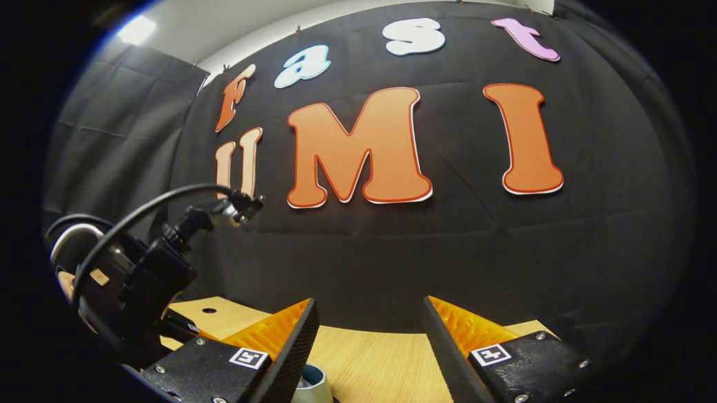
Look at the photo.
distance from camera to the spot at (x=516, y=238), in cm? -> Looks like 34.2cm.
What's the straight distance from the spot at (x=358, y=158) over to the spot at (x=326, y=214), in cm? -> Best guess: 16.1cm.
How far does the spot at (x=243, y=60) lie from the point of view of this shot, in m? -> It's about 0.843m away.
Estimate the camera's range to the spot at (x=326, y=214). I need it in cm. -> I'd say 50.9cm.
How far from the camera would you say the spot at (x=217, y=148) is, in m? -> About 0.757m.
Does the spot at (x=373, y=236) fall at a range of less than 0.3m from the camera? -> No.
